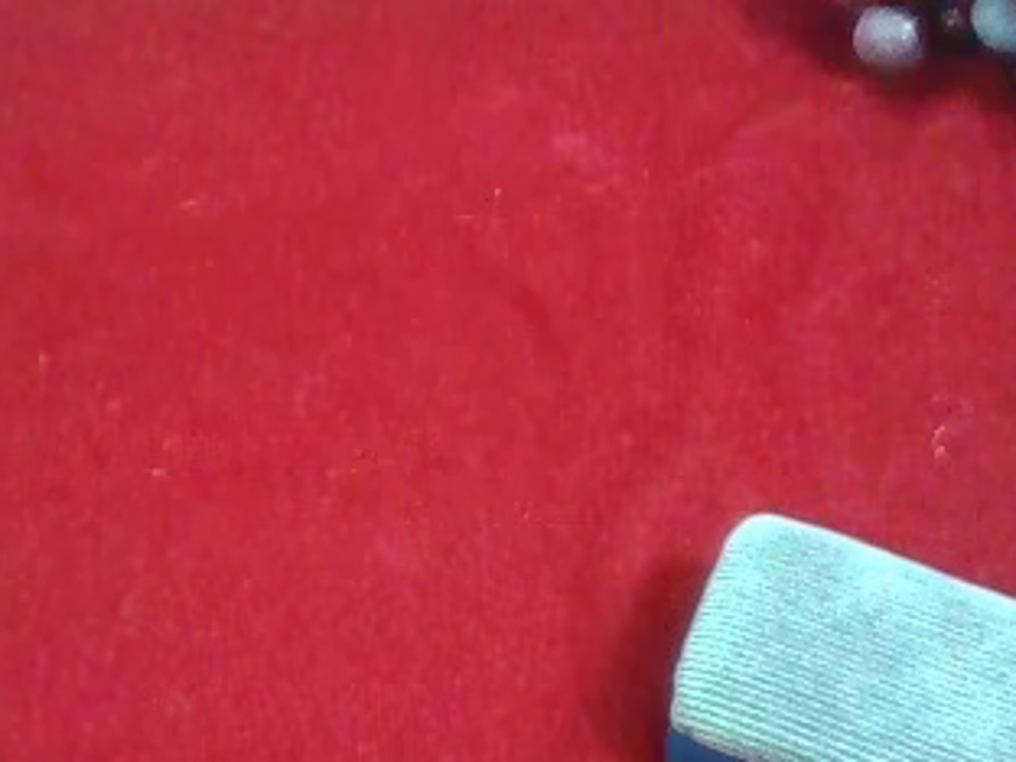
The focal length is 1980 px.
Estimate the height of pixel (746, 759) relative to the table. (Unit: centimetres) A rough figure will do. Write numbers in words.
two centimetres
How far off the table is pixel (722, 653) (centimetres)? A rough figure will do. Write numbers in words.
three centimetres
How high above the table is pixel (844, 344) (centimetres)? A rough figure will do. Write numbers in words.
zero centimetres
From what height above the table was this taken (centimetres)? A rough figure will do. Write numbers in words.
thirty-seven centimetres
